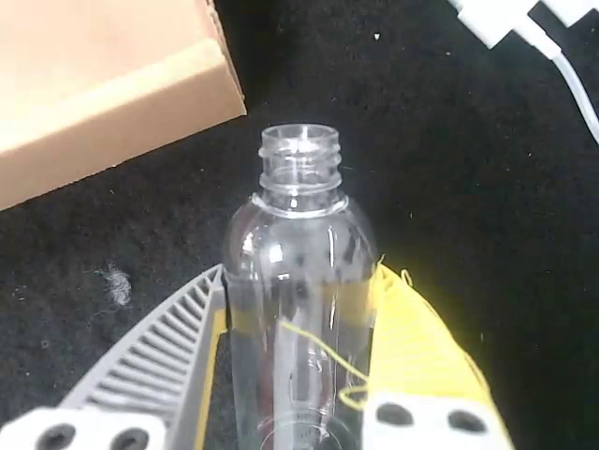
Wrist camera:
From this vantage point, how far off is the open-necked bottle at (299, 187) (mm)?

107

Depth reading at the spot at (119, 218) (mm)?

160

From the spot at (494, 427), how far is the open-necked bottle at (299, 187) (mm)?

64

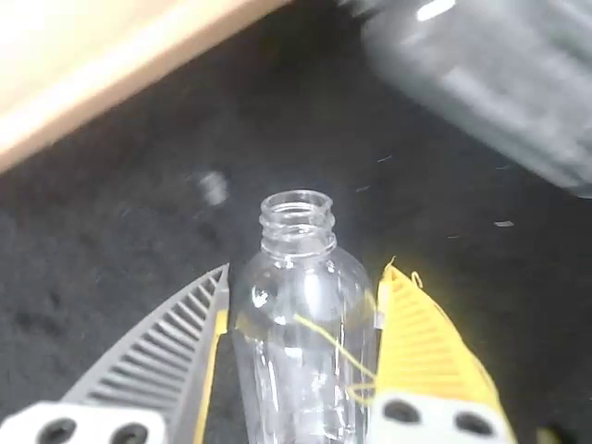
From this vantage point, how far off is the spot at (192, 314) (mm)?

106

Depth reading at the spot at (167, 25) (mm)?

90

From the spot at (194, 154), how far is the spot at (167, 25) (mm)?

73

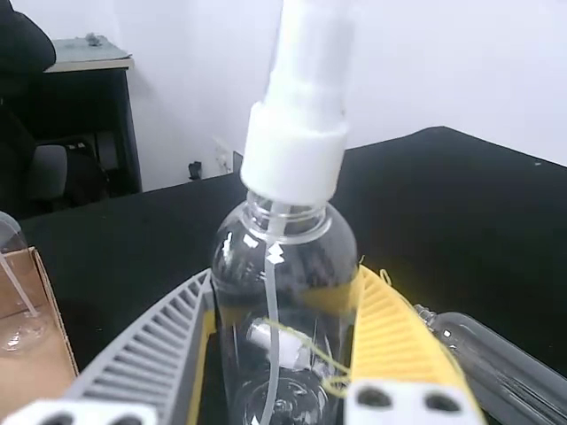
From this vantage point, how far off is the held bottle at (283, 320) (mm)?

104

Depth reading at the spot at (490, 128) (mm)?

730

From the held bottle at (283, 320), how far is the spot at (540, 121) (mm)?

726

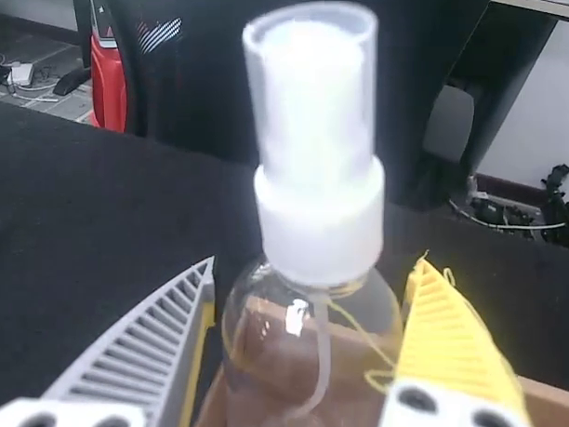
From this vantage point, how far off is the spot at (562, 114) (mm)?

1348

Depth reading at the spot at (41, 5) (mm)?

1797

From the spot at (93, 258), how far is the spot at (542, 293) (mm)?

251

